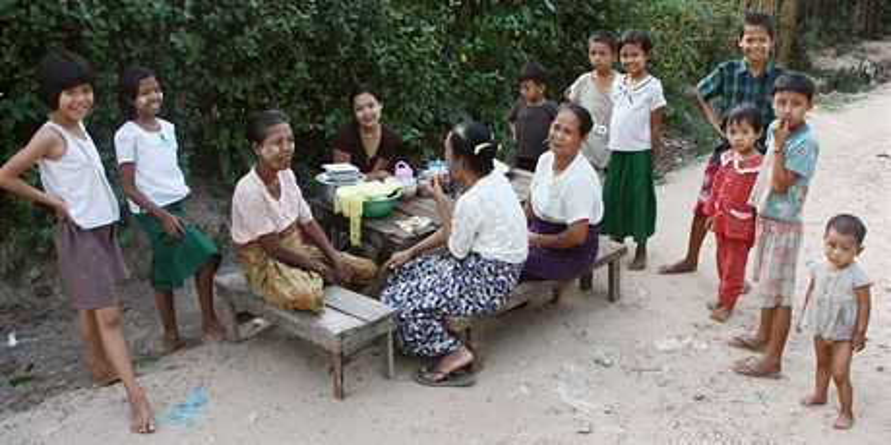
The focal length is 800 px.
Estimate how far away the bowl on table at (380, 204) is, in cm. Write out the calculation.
Opposite edges: (362, 208), (401, 196)
Actual size ≈ 23.8 cm
Apparent size = √((401 - 362)² + (208 - 196)²) = 41 px
Distance from the camera = focal length · actual size / apparent size = 800 · 23.8 / 41 = 464.4 cm
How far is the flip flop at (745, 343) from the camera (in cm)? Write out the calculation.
Opposite edges: (729, 339), (765, 348)
Actual size ≈ 20.6 cm
Apparent size = √((765 - 729)² + (348 - 339)²) = 37 px
Distance from the camera = focal length · actual size / apparent size = 800 · 20.6 / 37 = 445.4 cm
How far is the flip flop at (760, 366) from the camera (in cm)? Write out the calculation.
Opposite edges: (734, 365), (781, 369)
Actual size ≈ 24.6 cm
Apparent size = √((781 - 734)² + (369 - 365)²) = 47 px
Distance from the camera = focal length · actual size / apparent size = 800 · 24.6 / 47 = 418.7 cm
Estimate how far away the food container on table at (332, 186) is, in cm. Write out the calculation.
Opposite edges: (317, 174), (360, 180)
Actual size ≈ 26.0 cm
Apparent size = √((360 - 317)² + (180 - 174)²) = 43 px
Distance from the camera = focal length · actual size / apparent size = 800 · 26.0 / 43 = 483.7 cm
